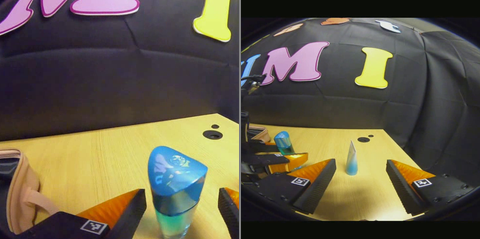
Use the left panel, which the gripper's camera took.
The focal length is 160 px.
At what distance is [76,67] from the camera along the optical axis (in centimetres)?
31.9

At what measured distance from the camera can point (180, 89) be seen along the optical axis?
0.395 meters

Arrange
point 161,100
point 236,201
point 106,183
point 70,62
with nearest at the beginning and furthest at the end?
point 236,201 → point 106,183 → point 70,62 → point 161,100

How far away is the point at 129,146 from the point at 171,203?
0.280 m

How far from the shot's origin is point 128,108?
402mm

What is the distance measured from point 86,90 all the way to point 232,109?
516 millimetres

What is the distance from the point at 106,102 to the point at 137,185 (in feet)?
0.753

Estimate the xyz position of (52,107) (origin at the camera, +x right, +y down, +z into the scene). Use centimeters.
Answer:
(-17.0, -3.1, 36.0)

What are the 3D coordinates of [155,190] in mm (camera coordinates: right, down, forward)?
(16, 43, 73)

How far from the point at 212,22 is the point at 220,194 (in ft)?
1.504

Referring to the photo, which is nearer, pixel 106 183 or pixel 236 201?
pixel 236 201

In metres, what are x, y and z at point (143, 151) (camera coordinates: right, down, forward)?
(0.049, 0.079, 0.325)

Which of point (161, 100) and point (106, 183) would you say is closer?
point (106, 183)

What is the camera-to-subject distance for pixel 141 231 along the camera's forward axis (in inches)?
5.97

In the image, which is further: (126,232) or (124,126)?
(124,126)

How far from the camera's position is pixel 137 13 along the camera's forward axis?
272 mm

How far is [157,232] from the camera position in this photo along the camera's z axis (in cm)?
14.6

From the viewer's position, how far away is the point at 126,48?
0.315 meters

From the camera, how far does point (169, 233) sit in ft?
0.353

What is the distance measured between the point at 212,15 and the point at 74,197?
0.566 m

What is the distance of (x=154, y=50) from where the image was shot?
32.7 centimetres

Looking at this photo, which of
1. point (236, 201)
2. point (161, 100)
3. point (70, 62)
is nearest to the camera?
point (236, 201)

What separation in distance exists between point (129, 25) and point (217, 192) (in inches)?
16.03
